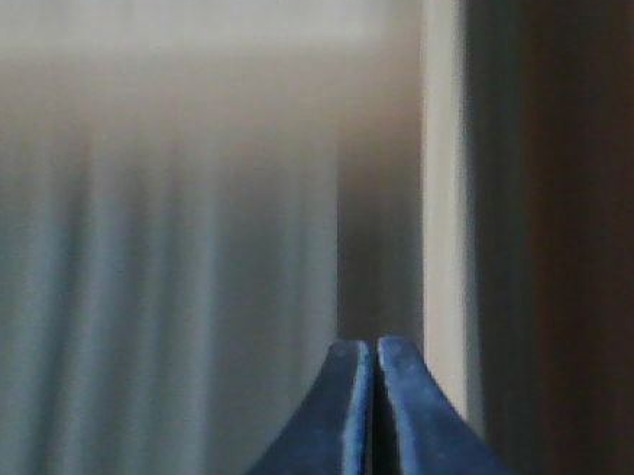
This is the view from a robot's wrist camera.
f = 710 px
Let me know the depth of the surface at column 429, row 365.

Depth: 41.2 centimeters.

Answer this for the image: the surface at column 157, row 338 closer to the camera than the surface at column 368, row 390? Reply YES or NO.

NO.

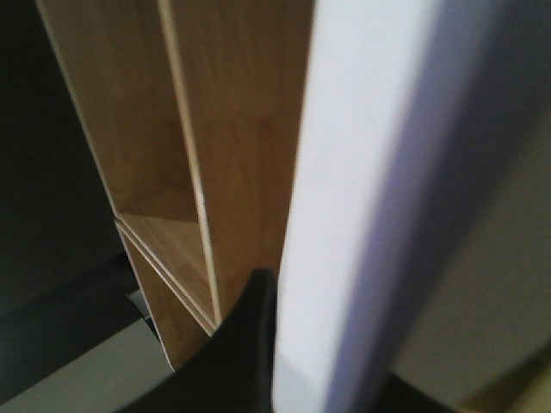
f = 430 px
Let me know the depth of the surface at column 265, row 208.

Depth: 49.9 centimeters.

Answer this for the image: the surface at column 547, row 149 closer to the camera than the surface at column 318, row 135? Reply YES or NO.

NO.

